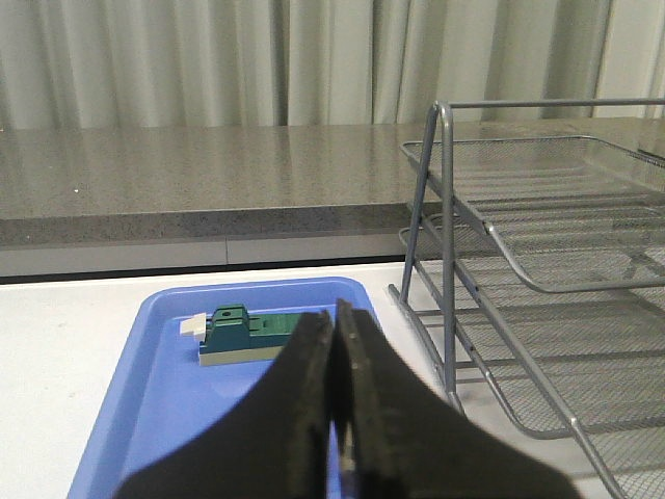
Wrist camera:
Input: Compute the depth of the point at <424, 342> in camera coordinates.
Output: 21.3 in.
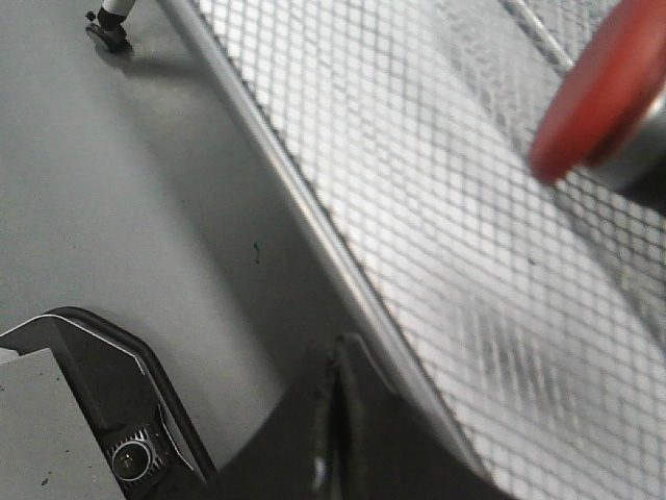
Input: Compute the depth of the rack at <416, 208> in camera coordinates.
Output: 8.2 in.
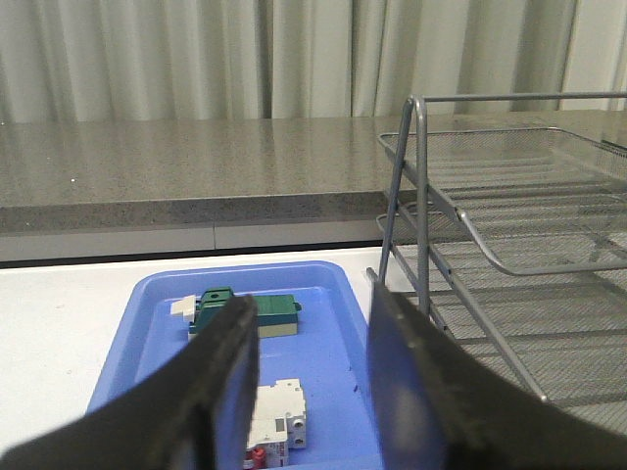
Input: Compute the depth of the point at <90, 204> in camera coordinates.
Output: 26.7 in.
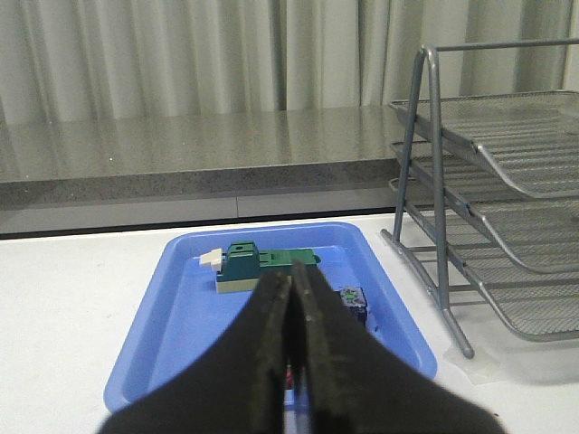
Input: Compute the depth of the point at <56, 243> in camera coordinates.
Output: 27.0 in.
